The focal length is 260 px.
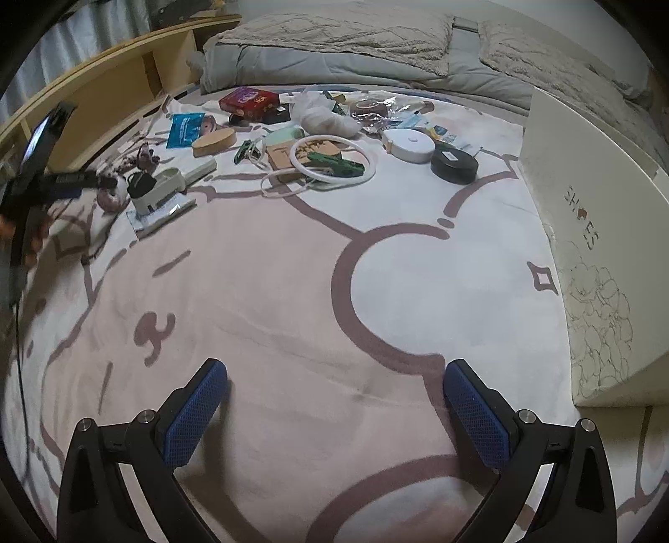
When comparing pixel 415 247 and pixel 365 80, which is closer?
pixel 415 247

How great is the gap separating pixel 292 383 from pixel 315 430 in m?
0.025

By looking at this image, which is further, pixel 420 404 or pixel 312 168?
pixel 312 168

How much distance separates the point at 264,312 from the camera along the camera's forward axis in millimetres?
140

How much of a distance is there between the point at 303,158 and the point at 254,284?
13.7 centimetres

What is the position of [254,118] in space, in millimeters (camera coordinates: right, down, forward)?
(-125, -255, 313)

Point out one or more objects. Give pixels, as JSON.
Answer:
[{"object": "white shoe box", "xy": [594, 251]}]

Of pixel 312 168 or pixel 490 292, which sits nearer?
pixel 490 292

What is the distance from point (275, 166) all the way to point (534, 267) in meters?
0.238

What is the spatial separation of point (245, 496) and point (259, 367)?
0.067 meters

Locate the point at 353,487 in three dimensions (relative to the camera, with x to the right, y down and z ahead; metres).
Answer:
(0.007, 0.087, 0.087)

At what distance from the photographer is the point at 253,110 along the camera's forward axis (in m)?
0.299

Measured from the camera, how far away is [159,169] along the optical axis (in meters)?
0.281

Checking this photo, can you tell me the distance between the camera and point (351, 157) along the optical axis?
0.780 feet

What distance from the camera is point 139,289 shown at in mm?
153

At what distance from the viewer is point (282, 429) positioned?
0.104 m

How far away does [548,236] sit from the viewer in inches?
6.62

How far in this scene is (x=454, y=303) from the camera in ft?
0.452
